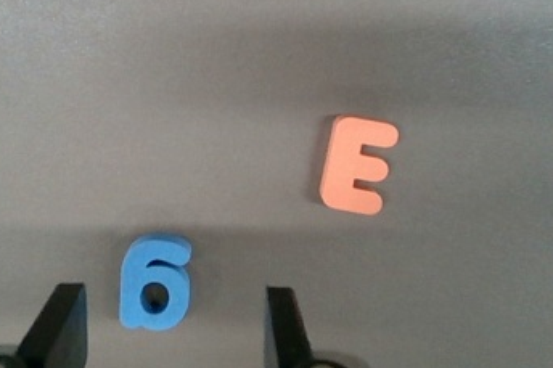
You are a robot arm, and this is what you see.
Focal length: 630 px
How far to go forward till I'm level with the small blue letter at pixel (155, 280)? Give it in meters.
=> Approximately 0.049 meters.
